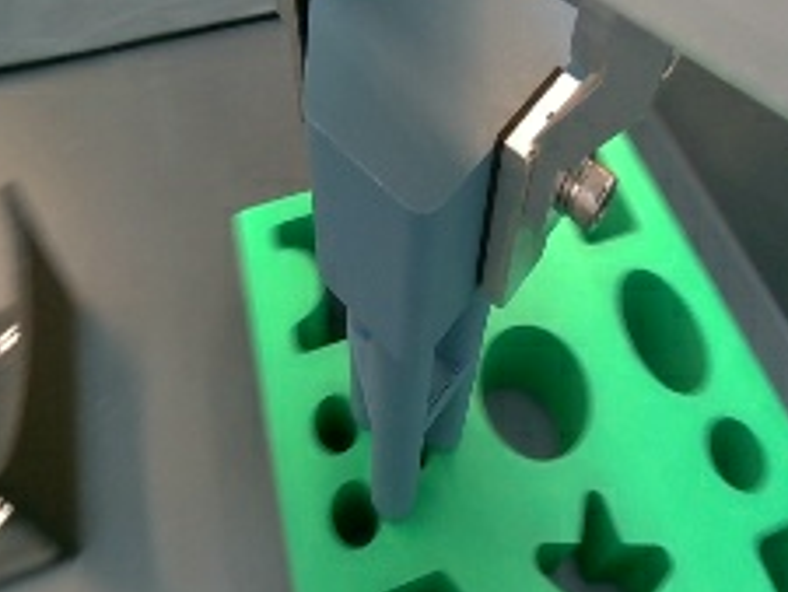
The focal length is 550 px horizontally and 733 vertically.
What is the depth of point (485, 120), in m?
0.115
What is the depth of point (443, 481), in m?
0.233
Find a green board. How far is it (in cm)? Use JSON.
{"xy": [667, 474], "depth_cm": 23.7}
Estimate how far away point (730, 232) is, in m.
0.362
